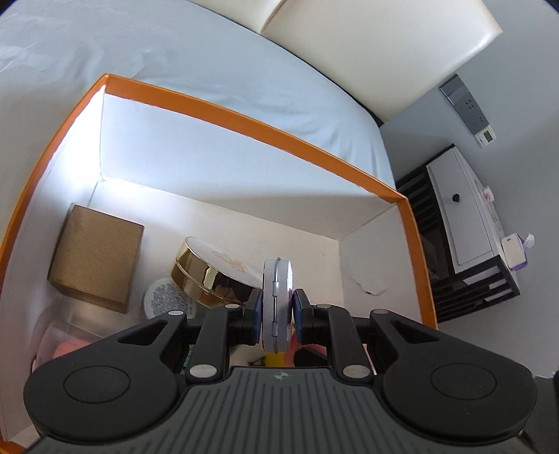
**Give me the range from the camera to the surface at (175, 227).
(A) 23 centimeters
(B) 12 centimeters
(C) 42 centimeters
(D) 78 centimeters**
A

**Okay, the surface at (103, 198) versus the surface at (338, 340): which one's closer to the camera?
(A) the surface at (338, 340)
(B) the surface at (103, 198)**
A

**What depth does the camera see the surface at (103, 193) at?
(A) 19 centimeters
(B) 10 centimeters**
A

**By how much does the camera's distance to the surface at (378, 32) exceed its distance to the surface at (431, 304)?
(A) 52 centimeters
(B) 27 centimeters
(C) 186 centimeters
(D) 98 centimeters**
B

**Give me the depth of the surface at (382, 185).
(A) 23 centimeters
(B) 15 centimeters
(C) 37 centimeters
(D) 10 centimeters**
A

**Tell me the distance between the surface at (338, 340) and the surface at (103, 193).
(A) 50 centimeters
(B) 23 centimeters**
B

**The surface at (382, 185) to the surface at (175, 227), how far?
(A) 33 centimeters
(B) 20 centimeters
(C) 12 centimeters**
B

